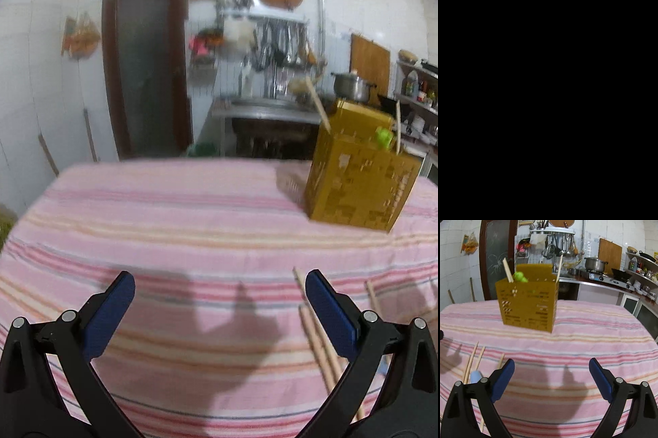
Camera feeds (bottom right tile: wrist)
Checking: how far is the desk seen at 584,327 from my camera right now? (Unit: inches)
11.2 inches
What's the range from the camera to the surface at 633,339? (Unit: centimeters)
24.4 centimeters
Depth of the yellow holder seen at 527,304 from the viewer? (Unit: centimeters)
23.7 centimeters
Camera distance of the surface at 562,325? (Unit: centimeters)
29.2 centimeters
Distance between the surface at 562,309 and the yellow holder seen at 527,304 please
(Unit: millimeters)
155 millimeters
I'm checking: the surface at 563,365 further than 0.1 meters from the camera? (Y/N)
Y
